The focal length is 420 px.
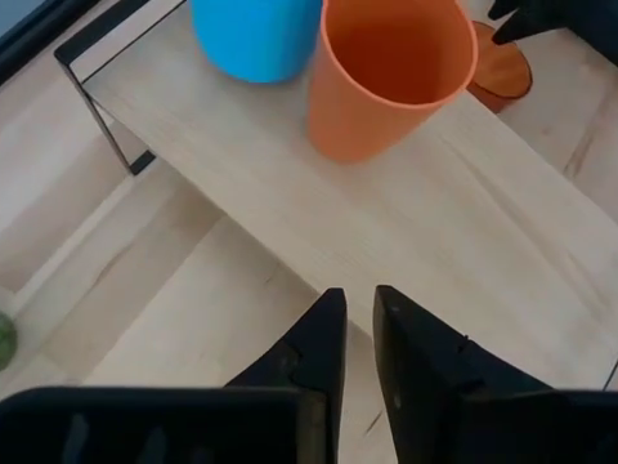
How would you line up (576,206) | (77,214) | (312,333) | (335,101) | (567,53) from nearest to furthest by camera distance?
(312,333), (335,101), (576,206), (77,214), (567,53)

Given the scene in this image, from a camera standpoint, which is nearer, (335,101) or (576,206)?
(335,101)

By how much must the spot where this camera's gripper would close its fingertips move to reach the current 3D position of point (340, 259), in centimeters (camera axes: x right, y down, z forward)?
(0.9, -0.2, 16.4)

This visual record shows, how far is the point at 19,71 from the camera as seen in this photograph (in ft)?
1.319

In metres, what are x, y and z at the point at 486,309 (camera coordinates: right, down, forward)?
(0.123, 0.054, 0.286)

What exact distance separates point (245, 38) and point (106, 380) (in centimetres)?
30.1

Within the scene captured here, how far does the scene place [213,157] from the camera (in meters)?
0.272

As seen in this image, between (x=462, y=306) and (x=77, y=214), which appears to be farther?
(x=77, y=214)

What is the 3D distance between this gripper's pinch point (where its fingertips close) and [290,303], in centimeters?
30.0

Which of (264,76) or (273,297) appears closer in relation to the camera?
(264,76)

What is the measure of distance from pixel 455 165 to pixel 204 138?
18.0 cm

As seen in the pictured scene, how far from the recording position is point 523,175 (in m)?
0.317

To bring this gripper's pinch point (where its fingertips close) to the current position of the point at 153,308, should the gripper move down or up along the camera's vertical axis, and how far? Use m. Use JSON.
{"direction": "down", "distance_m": 0.049}

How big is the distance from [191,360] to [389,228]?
21.9 centimetres

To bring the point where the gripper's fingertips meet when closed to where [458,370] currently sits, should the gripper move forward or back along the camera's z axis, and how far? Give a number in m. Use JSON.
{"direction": "back", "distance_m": 0.045}

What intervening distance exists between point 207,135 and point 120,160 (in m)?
0.149

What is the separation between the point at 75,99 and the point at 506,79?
409mm

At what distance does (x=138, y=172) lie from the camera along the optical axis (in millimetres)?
402

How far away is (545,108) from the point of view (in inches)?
20.24

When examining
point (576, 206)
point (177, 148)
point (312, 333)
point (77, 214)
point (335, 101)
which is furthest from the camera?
point (77, 214)

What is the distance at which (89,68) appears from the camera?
25.4 centimetres

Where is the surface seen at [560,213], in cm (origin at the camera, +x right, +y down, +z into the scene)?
(19.4, -1.4, 31.7)

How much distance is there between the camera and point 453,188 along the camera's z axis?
0.993 ft

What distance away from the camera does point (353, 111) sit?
0.688 ft

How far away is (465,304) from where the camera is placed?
28.4cm

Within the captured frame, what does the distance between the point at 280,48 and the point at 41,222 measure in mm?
279

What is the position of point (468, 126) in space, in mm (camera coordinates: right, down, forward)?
(122, -80, 317)
